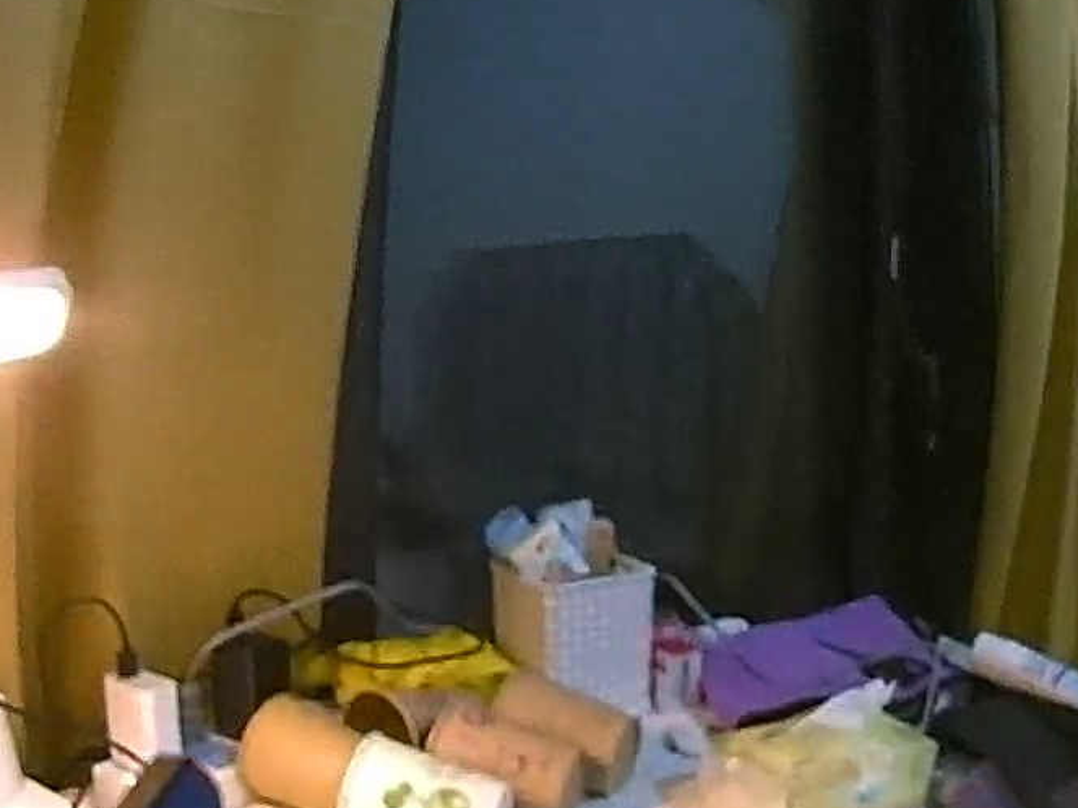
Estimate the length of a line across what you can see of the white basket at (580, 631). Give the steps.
Physical size ≈ 12.2 cm
Edge pixels: (494, 636), (651, 636)
Size in the image = 651 - 494 = 157 px
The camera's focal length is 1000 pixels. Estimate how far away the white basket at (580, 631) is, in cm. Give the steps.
Depth = focal length × physical size / size in the image = 1000 × 12.2 / 157 = 77.7 cm
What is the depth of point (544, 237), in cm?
97.5
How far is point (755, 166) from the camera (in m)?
1.21
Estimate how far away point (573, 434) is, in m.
1.04
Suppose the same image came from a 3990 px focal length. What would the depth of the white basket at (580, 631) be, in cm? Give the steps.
Depth = focal length × physical size / size in the image = 3990 × 12.2 / 157 = 310.1 cm
